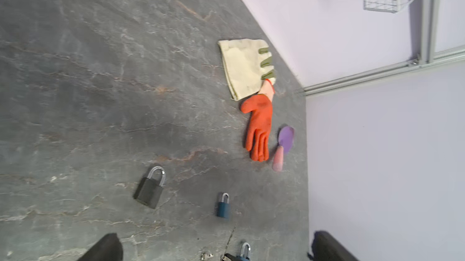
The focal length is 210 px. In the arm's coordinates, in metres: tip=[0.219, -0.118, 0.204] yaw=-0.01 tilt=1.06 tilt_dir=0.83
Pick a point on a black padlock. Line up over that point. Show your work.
Black padlock: at (147, 194)
Spot straight below the gripper: (64, 211)
Error right in the picture: about 0.088 m
Error up in the picture: about 0.013 m
Picture right, in the arm's axes = (cos(yaw), sin(yaw)) = (cos(-0.01), sin(-0.01)) = (1.000, -0.010)
Picture up, in the arm's axes = (-sin(yaw), cos(yaw)) = (0.010, 1.000)
Move = error right * picture right + error up * picture up = 0.088 * (1.000, -0.010) + 0.013 * (0.010, 1.000) = (0.088, 0.012) m
New position = tip + move = (0.219, -0.118) + (0.088, 0.012) = (0.307, -0.106) m
Length of the move = sqrt(0.088^2 + 0.012^2) = 0.089 m
Lined up before moving (within 0.02 m)? 0.089 >= 0.02, so no
